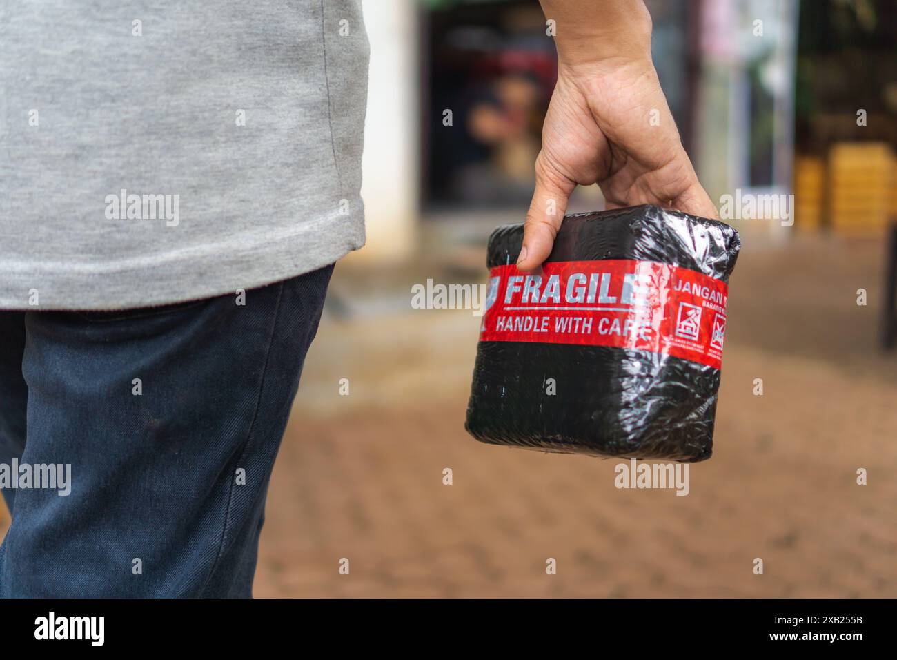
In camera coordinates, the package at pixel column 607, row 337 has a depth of 84.0 cm.
